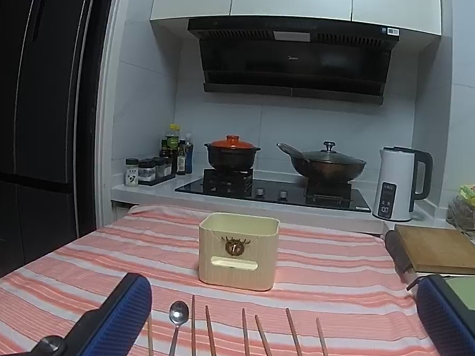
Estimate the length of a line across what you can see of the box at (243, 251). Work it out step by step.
Actual span ≈ 16.1 cm
Edge pixels: (199, 247), (276, 255)
Span in the image = √((276 - 199)² + (255 - 247)²) = 77 px
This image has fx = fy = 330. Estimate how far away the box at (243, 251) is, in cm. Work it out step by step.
Depth = focal length × actual span / span in the image = 330 × 16.1 / 77 = 69.0 cm
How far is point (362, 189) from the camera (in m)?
1.57
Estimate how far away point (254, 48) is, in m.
1.43
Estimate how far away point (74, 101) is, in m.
1.09
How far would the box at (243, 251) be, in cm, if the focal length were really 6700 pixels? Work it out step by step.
Depth = focal length × actual span / span in the image = 6700 × 16.1 / 77 = 1400.9 cm
